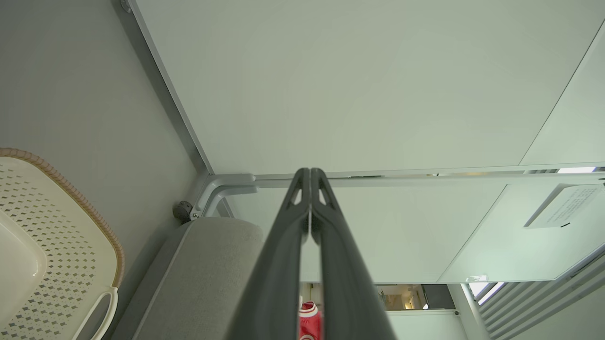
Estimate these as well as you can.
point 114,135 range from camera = 55.2 cm.
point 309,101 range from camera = 68.0 cm.
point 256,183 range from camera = 91.0 cm.
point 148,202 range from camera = 65.8 cm.
